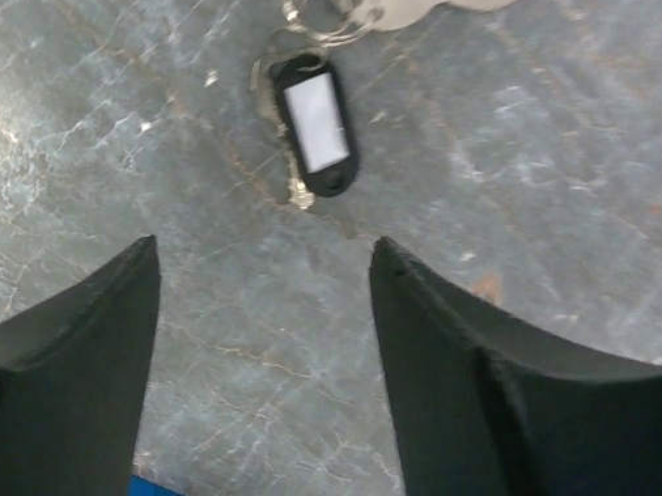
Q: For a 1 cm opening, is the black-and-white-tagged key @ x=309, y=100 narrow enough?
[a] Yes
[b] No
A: [b] No
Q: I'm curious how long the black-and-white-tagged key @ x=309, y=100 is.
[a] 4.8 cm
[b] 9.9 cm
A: [a] 4.8 cm
